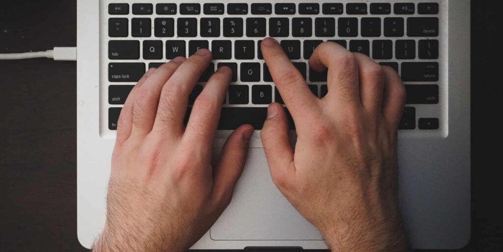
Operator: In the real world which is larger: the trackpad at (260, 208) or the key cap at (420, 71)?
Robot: trackpad
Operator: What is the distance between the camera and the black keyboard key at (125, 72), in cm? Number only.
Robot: 31.1
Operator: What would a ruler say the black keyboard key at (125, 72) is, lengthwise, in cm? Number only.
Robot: 3.0
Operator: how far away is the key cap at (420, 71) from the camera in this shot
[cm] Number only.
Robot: 31.1
